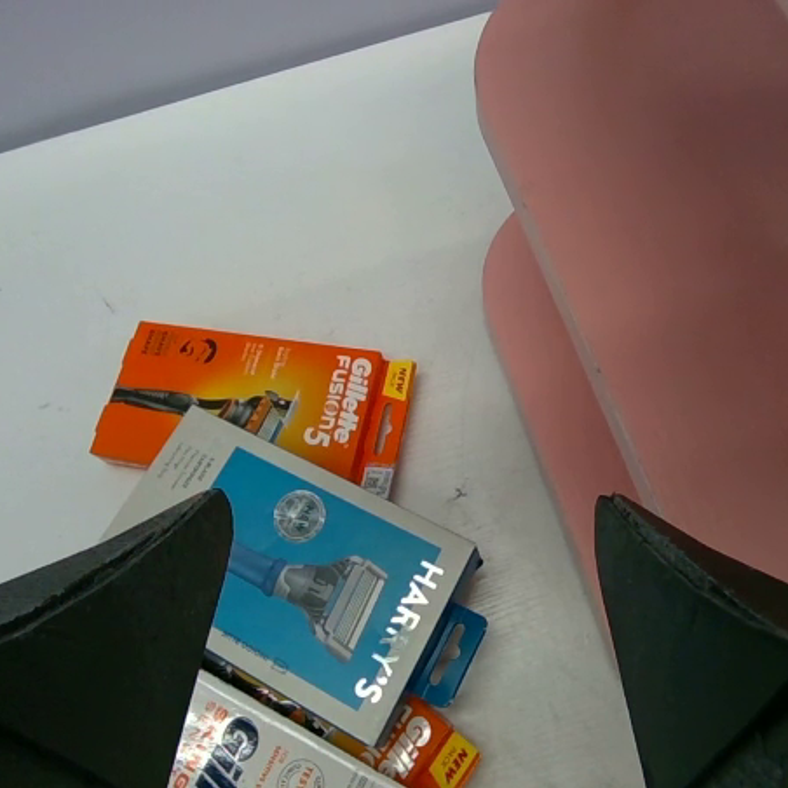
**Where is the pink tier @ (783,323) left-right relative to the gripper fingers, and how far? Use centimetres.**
12.7 cm right

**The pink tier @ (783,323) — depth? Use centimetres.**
roughly 24.2 cm

